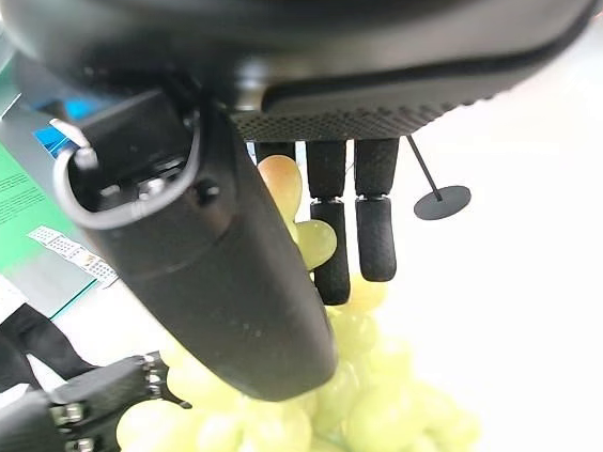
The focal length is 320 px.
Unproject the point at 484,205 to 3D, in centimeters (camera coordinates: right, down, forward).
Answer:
(72.3, -8.2, 132.0)

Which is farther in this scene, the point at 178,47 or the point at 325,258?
the point at 325,258

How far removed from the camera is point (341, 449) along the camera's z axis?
10.3cm

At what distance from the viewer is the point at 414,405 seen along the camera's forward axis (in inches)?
4.18

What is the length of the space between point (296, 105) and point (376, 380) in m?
0.10

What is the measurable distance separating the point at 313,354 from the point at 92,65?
0.230 feet

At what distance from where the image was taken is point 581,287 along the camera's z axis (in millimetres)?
857

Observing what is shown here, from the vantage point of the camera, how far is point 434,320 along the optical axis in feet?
3.28

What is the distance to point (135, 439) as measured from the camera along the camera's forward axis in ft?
0.37

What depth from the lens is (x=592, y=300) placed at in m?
0.81

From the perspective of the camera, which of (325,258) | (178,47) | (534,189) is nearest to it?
(178,47)

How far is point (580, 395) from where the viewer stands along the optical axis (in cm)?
66.9

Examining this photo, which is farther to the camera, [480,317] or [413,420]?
[480,317]

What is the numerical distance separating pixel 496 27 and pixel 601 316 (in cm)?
101.2

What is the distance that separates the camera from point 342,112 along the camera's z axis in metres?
0.07

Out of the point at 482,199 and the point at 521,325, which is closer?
the point at 521,325

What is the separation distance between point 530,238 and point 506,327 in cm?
35.7

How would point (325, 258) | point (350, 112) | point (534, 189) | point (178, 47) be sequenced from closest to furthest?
point (178, 47), point (350, 112), point (325, 258), point (534, 189)

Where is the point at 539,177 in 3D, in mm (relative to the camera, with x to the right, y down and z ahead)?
(907, -185, 1286)

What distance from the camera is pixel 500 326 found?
34.66 inches

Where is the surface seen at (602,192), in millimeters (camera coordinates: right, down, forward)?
(952, -105, 1068)

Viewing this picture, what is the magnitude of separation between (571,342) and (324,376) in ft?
3.09

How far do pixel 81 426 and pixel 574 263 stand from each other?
3.780ft
